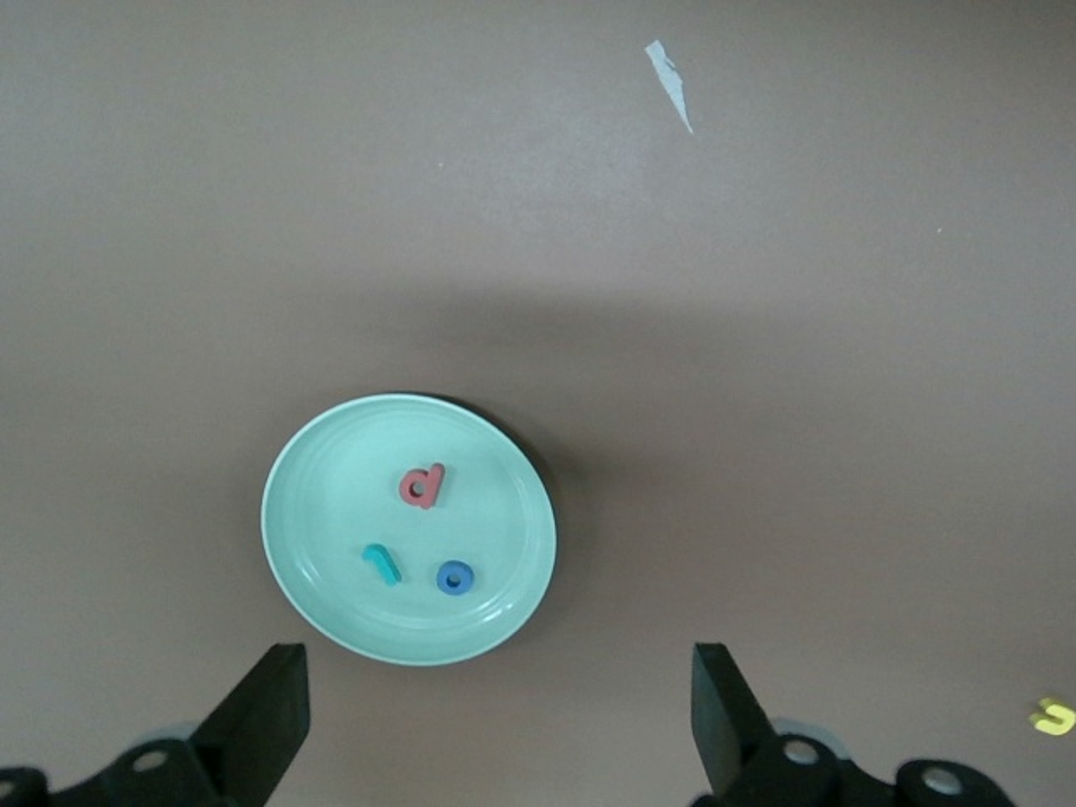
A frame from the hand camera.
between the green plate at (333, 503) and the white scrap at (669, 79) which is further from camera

the green plate

